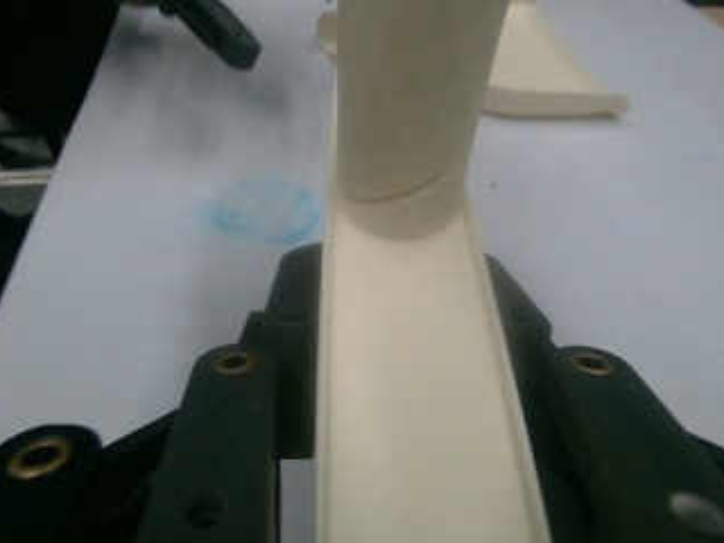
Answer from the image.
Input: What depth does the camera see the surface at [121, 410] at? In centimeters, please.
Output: 16.1 centimeters
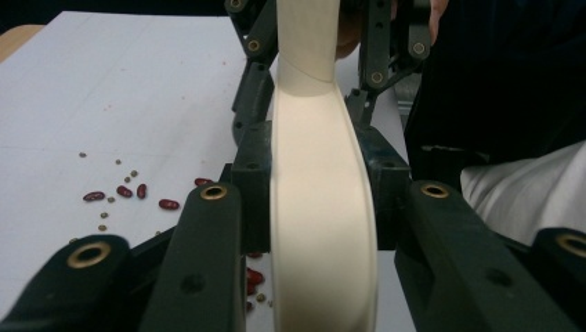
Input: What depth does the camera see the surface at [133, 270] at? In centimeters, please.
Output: 6.3 centimeters
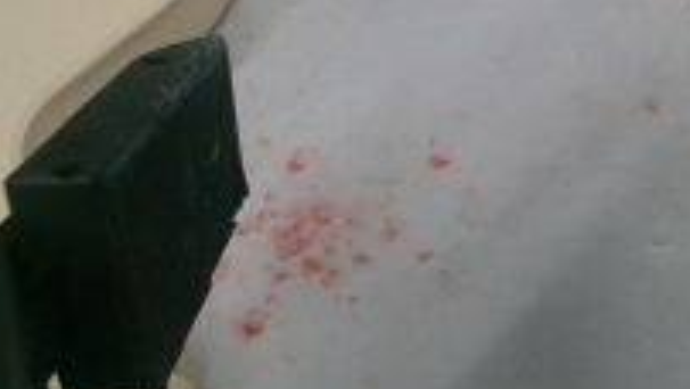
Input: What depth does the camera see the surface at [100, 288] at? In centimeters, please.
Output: 8.1 centimeters
